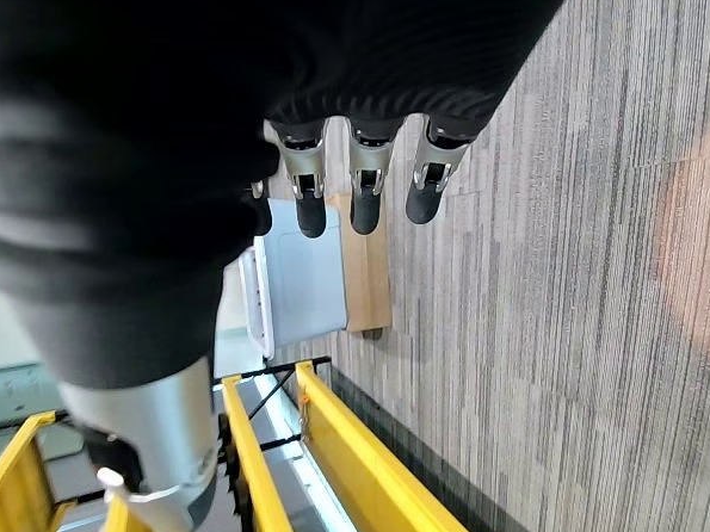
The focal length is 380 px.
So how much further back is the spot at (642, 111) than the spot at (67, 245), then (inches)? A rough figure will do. 20 inches.
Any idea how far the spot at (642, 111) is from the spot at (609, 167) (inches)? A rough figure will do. 3 inches.
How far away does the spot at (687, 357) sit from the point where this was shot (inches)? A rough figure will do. 21 inches.
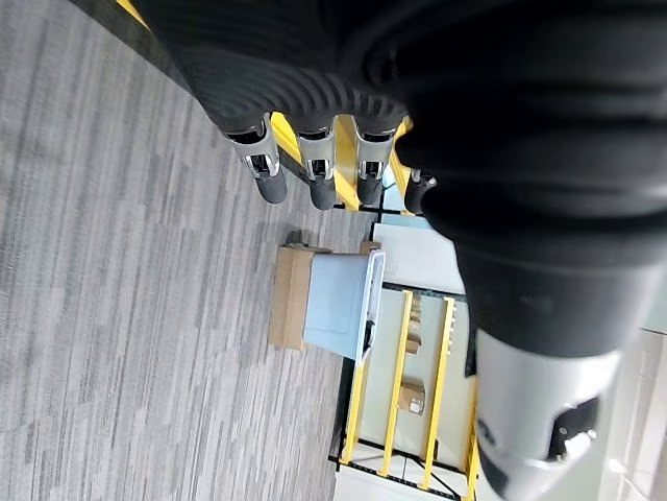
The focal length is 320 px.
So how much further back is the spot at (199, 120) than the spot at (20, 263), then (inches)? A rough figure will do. 12 inches.
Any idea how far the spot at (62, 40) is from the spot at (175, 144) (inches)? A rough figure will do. 11 inches.
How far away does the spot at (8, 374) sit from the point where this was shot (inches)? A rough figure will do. 22 inches.
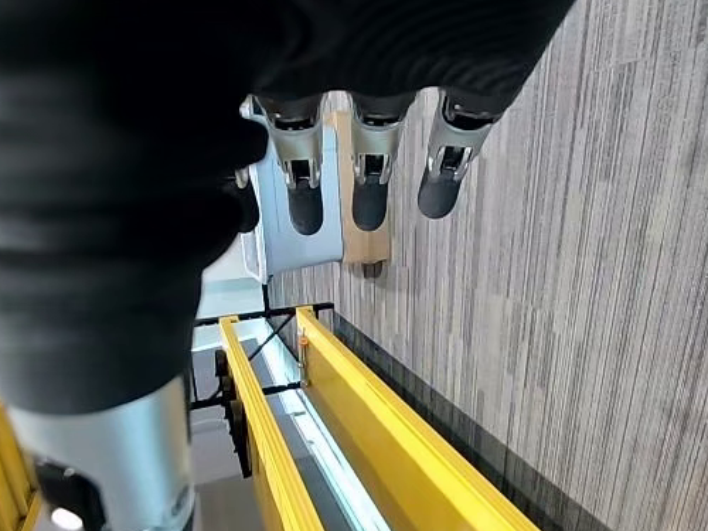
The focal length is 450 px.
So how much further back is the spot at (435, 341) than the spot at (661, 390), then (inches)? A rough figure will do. 21 inches.
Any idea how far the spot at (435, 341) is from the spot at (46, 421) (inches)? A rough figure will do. 46 inches.
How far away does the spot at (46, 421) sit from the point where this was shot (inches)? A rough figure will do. 2 inches.
